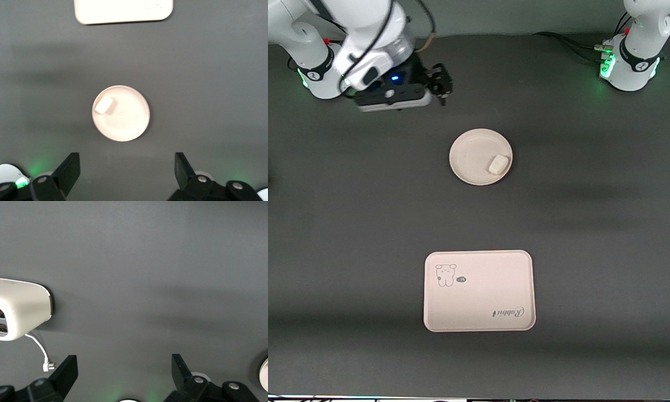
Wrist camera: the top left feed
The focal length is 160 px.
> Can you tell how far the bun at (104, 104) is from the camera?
53.6 cm from the camera.
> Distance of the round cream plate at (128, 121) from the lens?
Roughly 57.1 cm.
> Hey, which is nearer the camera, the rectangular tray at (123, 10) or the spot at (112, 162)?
The rectangular tray at (123, 10) is closest.
